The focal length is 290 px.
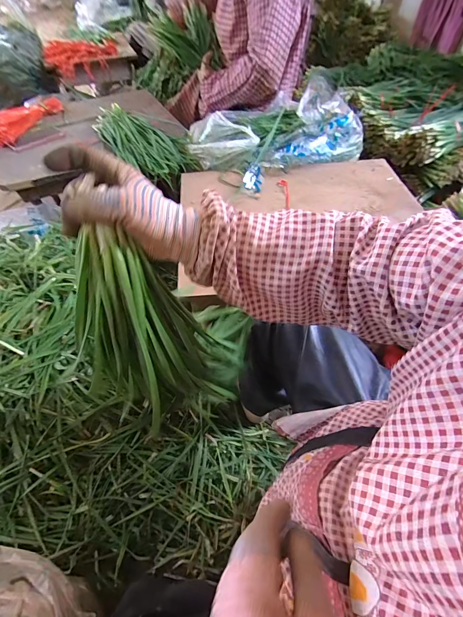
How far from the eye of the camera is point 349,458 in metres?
0.297

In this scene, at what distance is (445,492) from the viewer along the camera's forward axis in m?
0.134

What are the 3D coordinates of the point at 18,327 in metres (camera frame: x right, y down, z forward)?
(-0.467, 0.048, 0.633)

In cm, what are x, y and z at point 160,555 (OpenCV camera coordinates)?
(-16.1, 55.8, 60.9)

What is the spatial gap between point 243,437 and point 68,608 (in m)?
0.471

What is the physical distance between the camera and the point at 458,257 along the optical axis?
212mm

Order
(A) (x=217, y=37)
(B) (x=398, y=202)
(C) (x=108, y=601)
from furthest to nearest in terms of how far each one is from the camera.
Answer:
1. (A) (x=217, y=37)
2. (B) (x=398, y=202)
3. (C) (x=108, y=601)

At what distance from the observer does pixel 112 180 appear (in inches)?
11.66

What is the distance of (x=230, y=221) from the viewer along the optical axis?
30.4 centimetres

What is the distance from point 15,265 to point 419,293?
0.835 m

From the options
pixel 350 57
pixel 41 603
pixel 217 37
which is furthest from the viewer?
pixel 350 57

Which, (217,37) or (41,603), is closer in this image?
(41,603)

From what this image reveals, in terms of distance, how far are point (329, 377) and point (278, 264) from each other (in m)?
0.225

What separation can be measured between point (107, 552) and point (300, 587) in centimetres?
64.9

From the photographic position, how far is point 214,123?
3.144ft

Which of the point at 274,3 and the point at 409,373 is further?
the point at 274,3

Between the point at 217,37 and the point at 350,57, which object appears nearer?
the point at 217,37

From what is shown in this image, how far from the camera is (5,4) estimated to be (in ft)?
5.747

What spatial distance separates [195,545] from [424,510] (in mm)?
655

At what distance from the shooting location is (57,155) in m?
0.276

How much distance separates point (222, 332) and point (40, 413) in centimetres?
47.6

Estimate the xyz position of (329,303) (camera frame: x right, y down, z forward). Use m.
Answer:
(0.104, -0.001, 0.317)

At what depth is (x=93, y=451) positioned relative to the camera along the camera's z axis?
0.658 m
